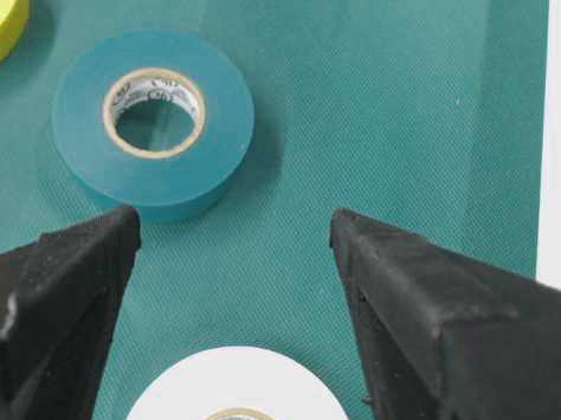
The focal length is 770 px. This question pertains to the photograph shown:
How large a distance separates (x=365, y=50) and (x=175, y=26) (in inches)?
3.06

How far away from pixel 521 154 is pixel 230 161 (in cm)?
11.7

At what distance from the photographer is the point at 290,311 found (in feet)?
0.89

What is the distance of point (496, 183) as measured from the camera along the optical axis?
29.8 cm

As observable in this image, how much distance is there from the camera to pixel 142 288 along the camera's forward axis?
26.7 centimetres

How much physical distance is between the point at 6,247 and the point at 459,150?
17.3 centimetres

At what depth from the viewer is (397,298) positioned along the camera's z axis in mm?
111

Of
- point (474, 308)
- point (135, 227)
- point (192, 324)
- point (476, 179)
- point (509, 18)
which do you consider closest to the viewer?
point (474, 308)

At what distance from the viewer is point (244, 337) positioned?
26.6 centimetres

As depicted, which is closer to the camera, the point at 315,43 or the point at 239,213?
the point at 239,213

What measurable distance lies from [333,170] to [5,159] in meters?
0.12

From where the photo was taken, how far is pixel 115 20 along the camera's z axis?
307 mm

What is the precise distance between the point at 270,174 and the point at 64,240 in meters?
0.17

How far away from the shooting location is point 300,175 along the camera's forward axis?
291 mm

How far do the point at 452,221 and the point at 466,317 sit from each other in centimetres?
20.2

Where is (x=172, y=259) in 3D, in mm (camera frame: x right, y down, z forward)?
(-39, 18, 273)

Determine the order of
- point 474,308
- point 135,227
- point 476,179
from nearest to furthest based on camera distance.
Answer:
point 474,308 < point 135,227 < point 476,179

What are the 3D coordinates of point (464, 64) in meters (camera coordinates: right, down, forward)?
(0.075, -0.060, 0.318)

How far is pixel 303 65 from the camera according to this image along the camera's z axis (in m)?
0.31

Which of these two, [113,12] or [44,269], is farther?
[113,12]

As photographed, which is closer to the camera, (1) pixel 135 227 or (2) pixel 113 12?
(1) pixel 135 227

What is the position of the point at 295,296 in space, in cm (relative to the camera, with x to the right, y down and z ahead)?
(0.5, 3.1, 27.3)

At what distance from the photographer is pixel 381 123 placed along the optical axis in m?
0.30
